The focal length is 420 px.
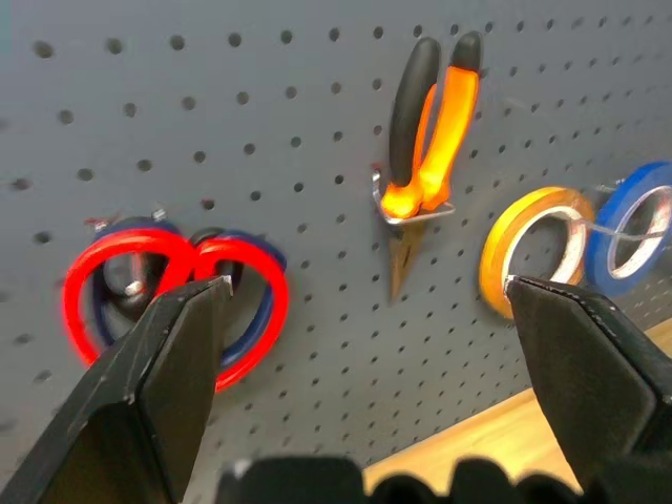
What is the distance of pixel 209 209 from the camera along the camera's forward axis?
0.210 metres

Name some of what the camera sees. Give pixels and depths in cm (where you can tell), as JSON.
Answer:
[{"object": "red scissors", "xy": [181, 267], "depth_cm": 16.9}, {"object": "pliers", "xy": [425, 138]}]

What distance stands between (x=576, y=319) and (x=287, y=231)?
17.3cm

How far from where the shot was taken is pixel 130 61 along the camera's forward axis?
6.75 inches

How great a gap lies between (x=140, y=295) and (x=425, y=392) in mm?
262

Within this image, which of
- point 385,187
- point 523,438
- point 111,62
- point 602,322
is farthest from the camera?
point 523,438

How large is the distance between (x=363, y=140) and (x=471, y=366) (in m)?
0.246

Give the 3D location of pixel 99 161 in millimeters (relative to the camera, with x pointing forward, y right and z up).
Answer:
(182, -105, 42)

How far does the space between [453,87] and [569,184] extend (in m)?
0.173

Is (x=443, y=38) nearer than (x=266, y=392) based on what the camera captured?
Yes

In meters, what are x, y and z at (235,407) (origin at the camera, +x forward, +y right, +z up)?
(0.278, -0.067, -0.103)

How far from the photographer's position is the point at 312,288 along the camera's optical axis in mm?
258

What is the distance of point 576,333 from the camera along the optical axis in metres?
0.079

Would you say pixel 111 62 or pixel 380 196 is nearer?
pixel 111 62

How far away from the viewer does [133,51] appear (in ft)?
0.560

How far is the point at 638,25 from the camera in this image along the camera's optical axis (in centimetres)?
28.3

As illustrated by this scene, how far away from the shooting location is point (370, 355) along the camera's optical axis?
0.309 metres

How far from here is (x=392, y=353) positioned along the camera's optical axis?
31.9 cm
